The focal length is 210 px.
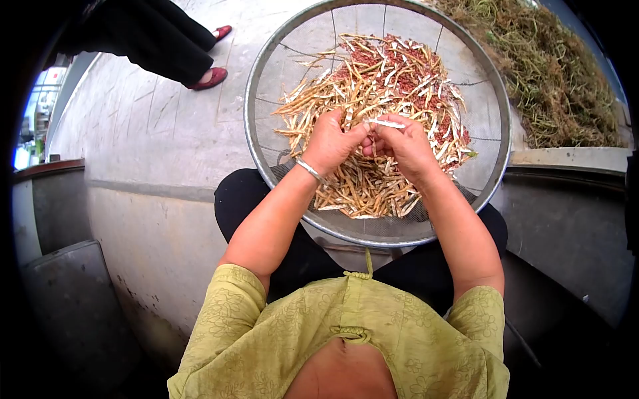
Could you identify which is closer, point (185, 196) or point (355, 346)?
point (355, 346)

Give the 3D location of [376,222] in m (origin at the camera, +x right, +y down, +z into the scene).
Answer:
(0.091, 0.036, 0.385)

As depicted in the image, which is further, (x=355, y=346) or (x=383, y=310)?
(x=383, y=310)

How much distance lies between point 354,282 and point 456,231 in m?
0.165

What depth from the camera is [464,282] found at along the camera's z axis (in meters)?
0.253

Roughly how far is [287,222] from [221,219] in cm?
13.3

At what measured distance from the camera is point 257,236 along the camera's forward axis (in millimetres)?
278

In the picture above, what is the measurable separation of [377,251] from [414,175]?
1.778 ft

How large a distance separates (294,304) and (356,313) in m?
0.082

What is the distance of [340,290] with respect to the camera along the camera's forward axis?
267mm

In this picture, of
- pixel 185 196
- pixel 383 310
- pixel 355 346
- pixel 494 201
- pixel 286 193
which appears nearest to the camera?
pixel 355 346

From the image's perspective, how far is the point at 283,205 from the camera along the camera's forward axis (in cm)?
27.2

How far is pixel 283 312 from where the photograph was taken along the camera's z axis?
19.7cm

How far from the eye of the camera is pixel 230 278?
0.251 metres

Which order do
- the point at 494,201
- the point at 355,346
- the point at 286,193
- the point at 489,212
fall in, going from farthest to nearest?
the point at 494,201 > the point at 489,212 > the point at 286,193 > the point at 355,346

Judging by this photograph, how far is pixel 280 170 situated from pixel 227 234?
14.9cm

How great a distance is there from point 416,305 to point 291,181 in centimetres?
24.1

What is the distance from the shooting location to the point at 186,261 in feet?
3.187

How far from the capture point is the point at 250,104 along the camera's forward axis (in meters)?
0.326

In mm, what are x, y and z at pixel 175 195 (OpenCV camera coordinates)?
(-801, -41, 861)

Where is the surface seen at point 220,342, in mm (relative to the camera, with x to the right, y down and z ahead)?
(-113, 147, 159)

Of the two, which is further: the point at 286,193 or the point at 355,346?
the point at 286,193

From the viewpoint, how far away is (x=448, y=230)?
0.849ft
